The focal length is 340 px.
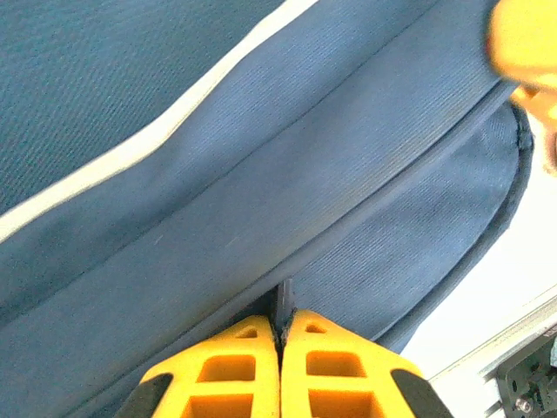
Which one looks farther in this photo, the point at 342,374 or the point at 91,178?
the point at 91,178

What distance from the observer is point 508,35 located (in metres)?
0.073

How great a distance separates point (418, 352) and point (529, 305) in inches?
6.39

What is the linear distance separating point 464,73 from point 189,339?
0.308ft

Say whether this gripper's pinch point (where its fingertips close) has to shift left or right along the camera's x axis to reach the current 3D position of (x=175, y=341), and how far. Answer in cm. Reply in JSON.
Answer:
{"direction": "left", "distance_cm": 2.6}

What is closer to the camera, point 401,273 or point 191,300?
point 191,300

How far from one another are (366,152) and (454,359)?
30.0cm

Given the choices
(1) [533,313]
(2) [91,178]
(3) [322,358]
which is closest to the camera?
(3) [322,358]

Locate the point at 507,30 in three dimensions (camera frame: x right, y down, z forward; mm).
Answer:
(51, -38, 73)

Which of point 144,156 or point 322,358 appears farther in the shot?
point 144,156

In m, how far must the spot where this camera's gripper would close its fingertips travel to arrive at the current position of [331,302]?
0.022

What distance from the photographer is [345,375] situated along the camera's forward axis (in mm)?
71

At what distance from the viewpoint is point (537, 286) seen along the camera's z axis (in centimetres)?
35.9

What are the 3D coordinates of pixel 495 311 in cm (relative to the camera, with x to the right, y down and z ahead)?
(21.7, 10.3, 33.0)

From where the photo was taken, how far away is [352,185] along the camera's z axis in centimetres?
8.4

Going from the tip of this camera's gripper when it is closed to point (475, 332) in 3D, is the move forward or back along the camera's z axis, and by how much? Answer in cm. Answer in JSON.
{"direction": "forward", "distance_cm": 22.3}

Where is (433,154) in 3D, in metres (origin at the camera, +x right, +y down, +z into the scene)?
(0.040, -0.013, 0.084)

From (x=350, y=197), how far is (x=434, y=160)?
0.076 feet

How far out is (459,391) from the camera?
30.3 cm

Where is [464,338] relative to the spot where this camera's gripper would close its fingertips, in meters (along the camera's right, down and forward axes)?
(0.174, 0.087, 0.217)

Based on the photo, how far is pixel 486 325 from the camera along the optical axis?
0.323 meters

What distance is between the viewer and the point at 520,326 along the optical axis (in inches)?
13.61

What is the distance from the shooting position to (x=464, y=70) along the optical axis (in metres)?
0.081

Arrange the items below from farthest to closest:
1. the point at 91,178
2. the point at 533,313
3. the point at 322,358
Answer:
1. the point at 533,313
2. the point at 91,178
3. the point at 322,358

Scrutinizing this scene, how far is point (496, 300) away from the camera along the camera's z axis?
1.088 feet

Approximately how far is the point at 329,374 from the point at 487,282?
0.324m
